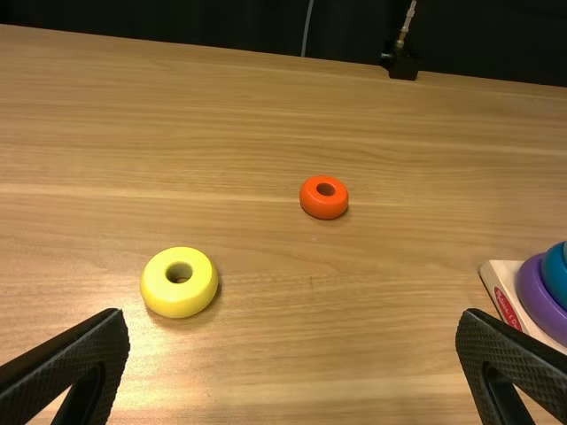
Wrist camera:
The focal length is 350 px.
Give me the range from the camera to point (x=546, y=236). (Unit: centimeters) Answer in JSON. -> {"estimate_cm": 32.8}
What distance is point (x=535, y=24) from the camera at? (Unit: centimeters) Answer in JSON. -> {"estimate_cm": 64.9}
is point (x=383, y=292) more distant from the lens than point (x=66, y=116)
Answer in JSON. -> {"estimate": false}
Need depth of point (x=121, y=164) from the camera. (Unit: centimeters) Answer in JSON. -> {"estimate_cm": 32.0}
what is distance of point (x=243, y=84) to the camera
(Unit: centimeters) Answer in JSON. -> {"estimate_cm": 47.0}
